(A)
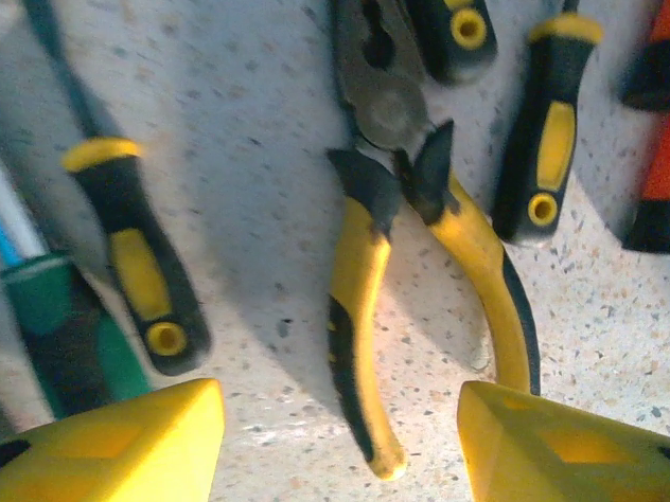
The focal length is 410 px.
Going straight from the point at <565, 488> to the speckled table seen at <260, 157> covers 10 cm.
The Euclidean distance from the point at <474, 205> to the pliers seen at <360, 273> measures 4 cm.
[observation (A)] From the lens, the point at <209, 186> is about 11 cm away.
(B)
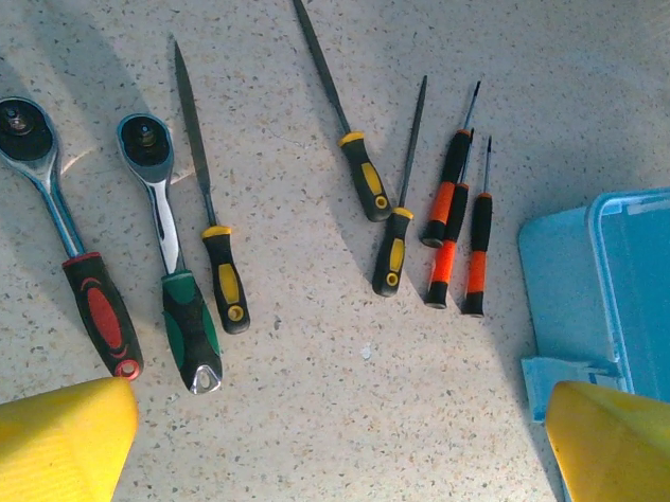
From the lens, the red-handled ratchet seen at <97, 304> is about 20 cm away.
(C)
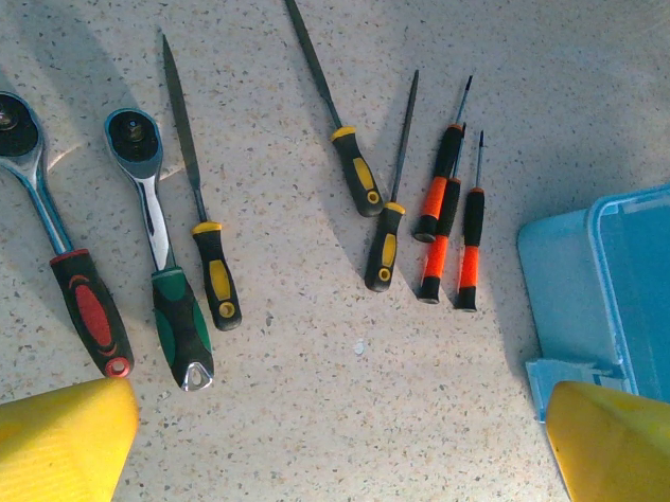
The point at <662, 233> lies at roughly 35 cm from the camera.
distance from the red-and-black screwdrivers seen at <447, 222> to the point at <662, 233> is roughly 21 cm
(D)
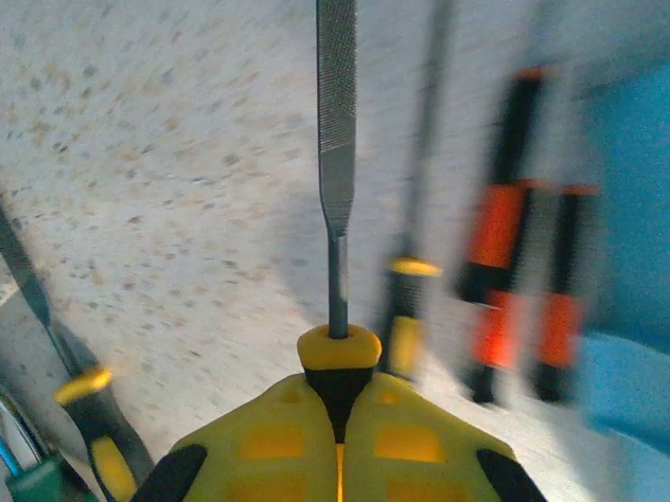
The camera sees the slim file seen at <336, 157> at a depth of 8 cm.
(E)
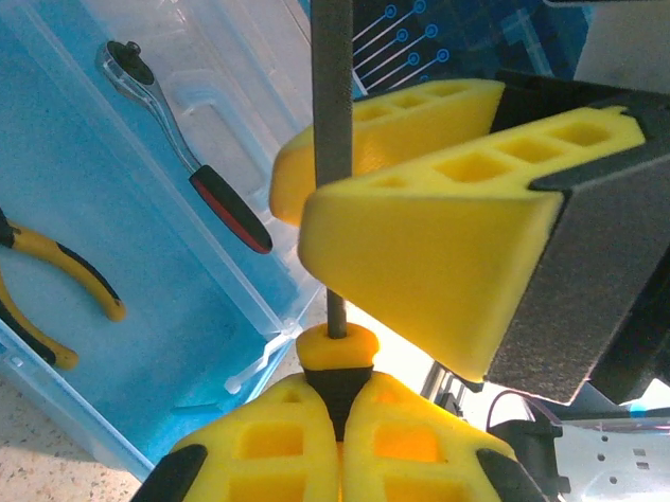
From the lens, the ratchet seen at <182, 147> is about 25 cm away.
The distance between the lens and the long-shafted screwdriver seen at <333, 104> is 7 cm.
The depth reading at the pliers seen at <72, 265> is 25 cm.
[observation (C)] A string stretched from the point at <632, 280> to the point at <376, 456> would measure 29 cm.
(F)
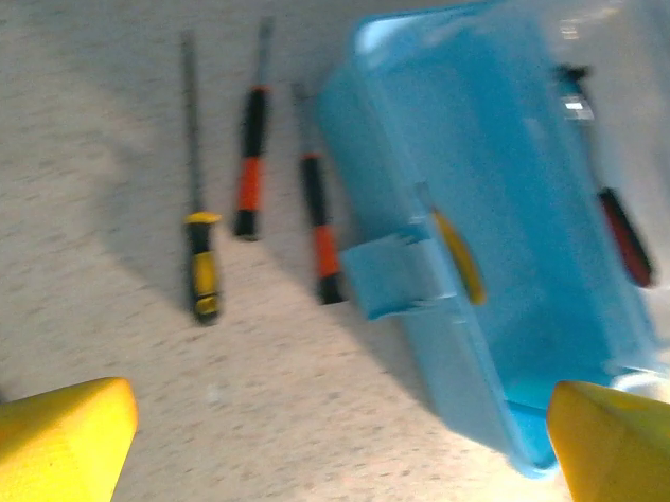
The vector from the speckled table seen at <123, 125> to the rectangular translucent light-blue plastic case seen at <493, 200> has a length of 26 cm.
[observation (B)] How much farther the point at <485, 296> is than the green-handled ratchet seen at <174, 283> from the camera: 10 cm.
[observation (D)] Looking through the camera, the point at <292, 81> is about 15 cm away.
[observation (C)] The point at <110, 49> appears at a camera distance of 23 cm.
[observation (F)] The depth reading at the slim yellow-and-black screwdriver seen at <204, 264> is 22 cm.
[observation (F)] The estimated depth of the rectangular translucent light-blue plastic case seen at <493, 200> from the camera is 33 cm.
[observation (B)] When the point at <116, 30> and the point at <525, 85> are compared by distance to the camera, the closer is the point at <116, 30>.
